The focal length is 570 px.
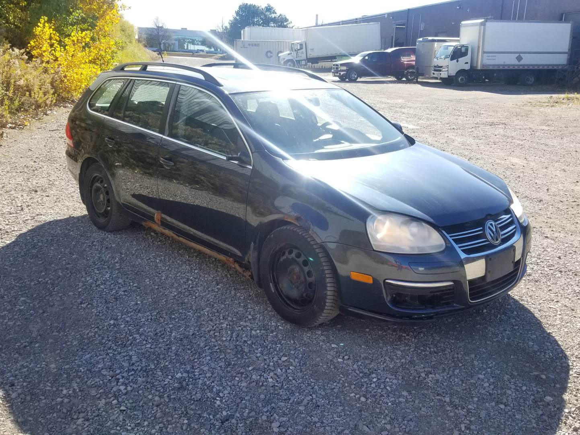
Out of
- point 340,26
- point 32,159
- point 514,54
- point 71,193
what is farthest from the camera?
point 340,26

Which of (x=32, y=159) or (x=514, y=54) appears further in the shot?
(x=514, y=54)

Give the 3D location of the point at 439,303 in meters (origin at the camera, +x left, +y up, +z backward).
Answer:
(-0.90, -0.52, -3.41)

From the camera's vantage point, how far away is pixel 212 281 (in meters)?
4.60

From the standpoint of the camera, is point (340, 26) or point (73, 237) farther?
point (340, 26)

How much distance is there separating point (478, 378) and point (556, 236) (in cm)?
301

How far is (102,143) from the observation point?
5.33m

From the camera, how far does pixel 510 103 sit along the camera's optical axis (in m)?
19.5

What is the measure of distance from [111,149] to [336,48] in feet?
131

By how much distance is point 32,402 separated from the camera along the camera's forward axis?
3.04 metres

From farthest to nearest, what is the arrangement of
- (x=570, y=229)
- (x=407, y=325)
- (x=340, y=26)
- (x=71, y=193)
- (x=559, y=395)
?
(x=340, y=26)
(x=71, y=193)
(x=570, y=229)
(x=407, y=325)
(x=559, y=395)

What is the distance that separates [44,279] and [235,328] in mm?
1777

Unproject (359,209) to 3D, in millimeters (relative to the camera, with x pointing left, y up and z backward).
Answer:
(-413, 47, -3385)

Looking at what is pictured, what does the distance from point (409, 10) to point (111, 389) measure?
5133cm

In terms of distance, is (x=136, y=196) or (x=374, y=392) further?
(x=136, y=196)

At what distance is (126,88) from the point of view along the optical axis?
5295mm

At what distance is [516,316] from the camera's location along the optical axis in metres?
3.99

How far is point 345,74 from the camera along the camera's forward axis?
32.4 meters

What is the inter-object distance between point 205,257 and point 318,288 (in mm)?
1796

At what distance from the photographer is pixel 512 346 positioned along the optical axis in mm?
3595

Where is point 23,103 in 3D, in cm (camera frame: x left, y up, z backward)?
(589, 252, -1278)

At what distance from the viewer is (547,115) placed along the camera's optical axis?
15567mm

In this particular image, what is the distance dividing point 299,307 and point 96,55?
1527cm
